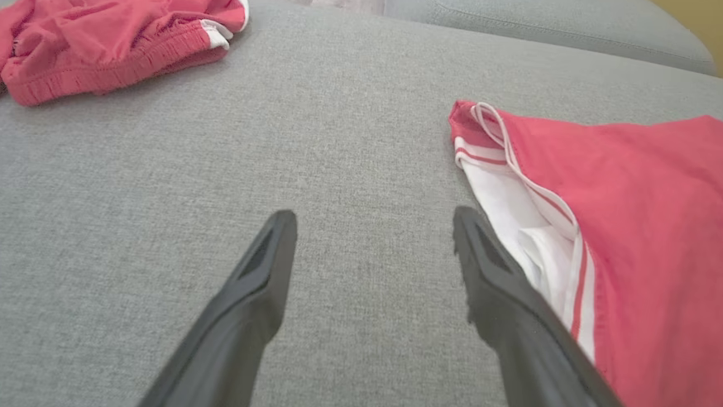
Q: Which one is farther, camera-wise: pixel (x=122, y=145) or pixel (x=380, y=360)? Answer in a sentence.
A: When pixel (x=122, y=145) and pixel (x=380, y=360) are compared by camera distance, the farther is pixel (x=122, y=145).
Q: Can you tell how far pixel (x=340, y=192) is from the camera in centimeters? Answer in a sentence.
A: From where the picture was taken, pixel (x=340, y=192) is about 21.9 centimeters away.
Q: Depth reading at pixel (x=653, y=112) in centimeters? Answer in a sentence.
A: From the viewpoint of this photo, pixel (x=653, y=112) is 32.6 centimeters away.
